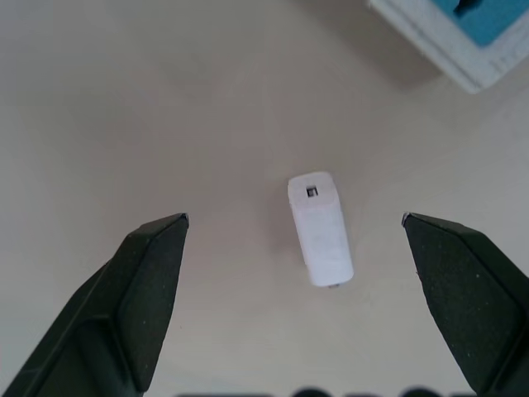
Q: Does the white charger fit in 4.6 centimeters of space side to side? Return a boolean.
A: true
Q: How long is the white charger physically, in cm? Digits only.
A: 5.2
